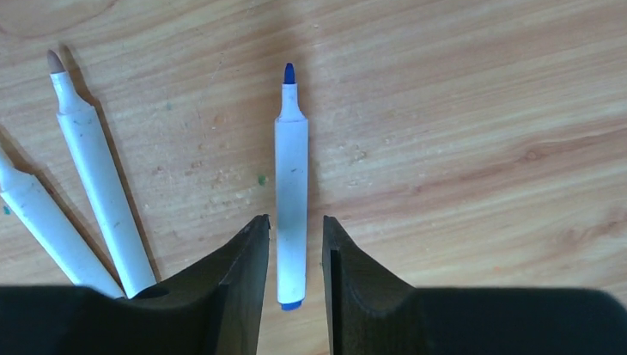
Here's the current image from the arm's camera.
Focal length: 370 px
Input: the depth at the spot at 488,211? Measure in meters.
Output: 0.180 m.
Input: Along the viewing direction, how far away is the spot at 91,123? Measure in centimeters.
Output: 13.2 cm.
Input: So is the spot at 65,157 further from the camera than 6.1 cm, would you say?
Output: Yes.
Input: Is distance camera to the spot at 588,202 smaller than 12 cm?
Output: No.
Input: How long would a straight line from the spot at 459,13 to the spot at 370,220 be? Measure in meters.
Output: 0.093 m.
